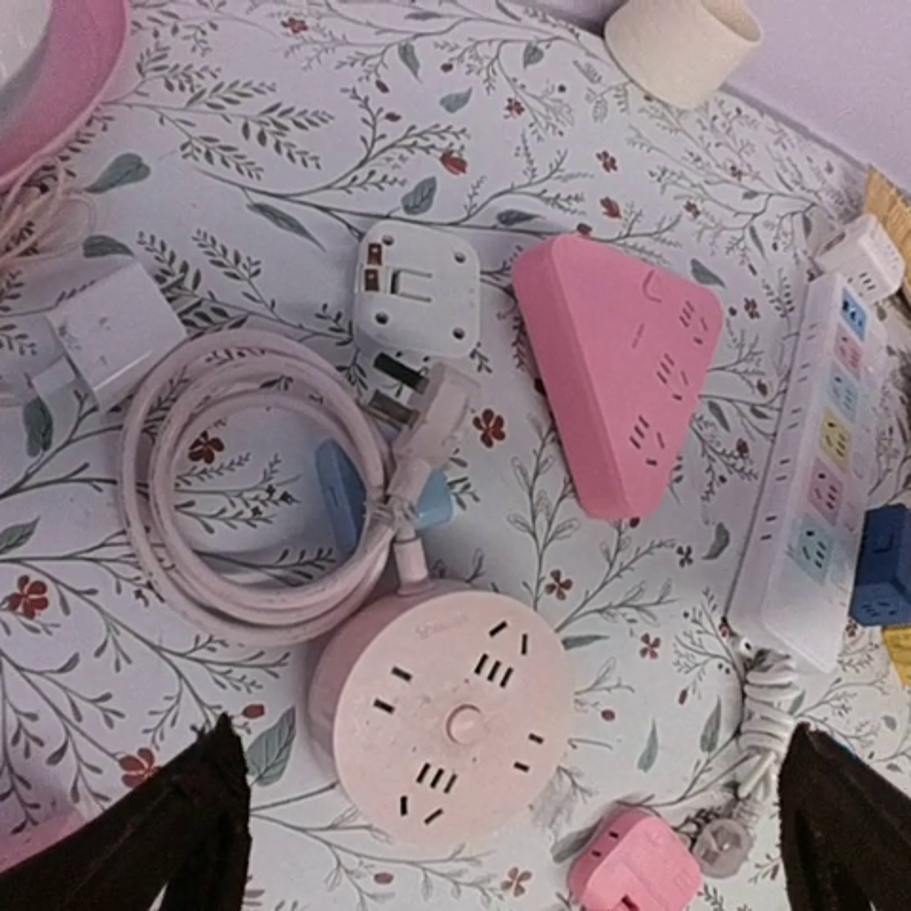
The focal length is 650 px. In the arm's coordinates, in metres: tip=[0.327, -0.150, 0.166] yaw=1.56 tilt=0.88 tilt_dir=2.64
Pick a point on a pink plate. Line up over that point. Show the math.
Pink plate: at (90, 29)
Going straight down, the gripper lands at: (329, 703)
Gap right in the image ≈ -0.153 m
Gap up in the image ≈ 0.275 m
Image right, in the arm's axes = (cos(yaw), sin(yaw)) = (cos(1.56), sin(1.56)) = (0.011, 1.000)
Image up, in the arm's axes = (-sin(yaw), cos(yaw)) = (-1.000, 0.011)
Move = gap right · image right + gap up · image up = -0.153 · (0.011, 1.000) + 0.275 · (-1.000, 0.011) = (-0.277, -0.150) m
Target = tip + move = (0.327, -0.150) + (-0.277, -0.150) = (0.050, -0.300) m
Length of the move = √((-0.277)² + (-0.150)²) = 0.315 m
Lined up before moving (within 0.02 m)? 0.315 ≥ 0.02, so no
